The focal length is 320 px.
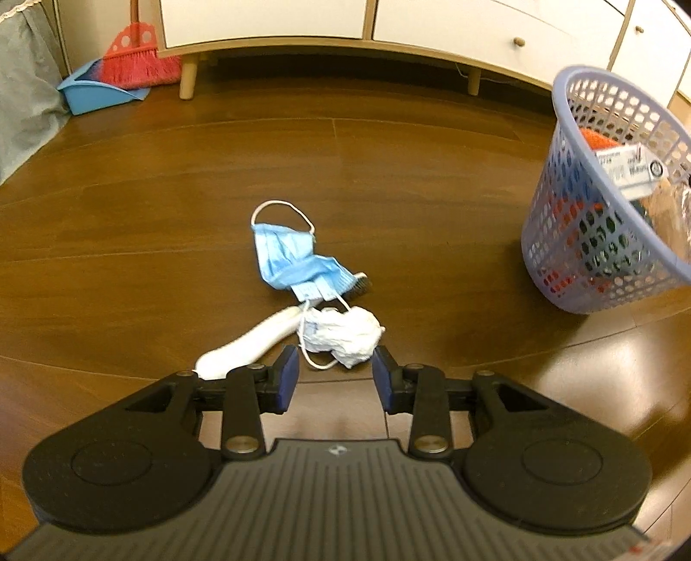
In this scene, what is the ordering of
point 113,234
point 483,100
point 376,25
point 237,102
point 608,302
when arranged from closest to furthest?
point 608,302, point 113,234, point 376,25, point 237,102, point 483,100

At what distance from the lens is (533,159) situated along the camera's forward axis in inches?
20.28

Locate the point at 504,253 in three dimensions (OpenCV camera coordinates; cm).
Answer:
(20.4, -2.5, 35.4)

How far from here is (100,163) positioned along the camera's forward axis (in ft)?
1.344

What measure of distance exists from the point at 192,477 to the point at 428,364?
247 millimetres

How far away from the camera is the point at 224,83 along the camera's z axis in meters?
0.590

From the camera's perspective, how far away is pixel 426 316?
0.294 m

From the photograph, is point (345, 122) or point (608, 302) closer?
point (608, 302)

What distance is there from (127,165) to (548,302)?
61.7 cm

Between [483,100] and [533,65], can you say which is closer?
[533,65]

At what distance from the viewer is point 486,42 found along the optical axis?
45.8 centimetres

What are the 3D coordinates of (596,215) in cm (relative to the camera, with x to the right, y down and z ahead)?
(19.1, -4.3, 17.6)

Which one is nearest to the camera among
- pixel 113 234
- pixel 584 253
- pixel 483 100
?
pixel 584 253

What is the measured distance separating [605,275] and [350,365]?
9.20 inches

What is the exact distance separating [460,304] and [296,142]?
0.327 metres

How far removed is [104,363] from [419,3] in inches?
27.10

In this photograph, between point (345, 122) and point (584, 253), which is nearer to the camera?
point (584, 253)

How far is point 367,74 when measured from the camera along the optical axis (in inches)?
25.87

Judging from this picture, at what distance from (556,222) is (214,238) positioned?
0.344 m

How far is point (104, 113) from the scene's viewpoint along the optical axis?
0.525m

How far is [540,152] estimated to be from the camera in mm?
542

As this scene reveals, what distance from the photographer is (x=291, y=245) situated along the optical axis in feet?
0.924

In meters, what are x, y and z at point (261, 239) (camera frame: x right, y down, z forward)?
(-0.068, -0.031, 0.285)
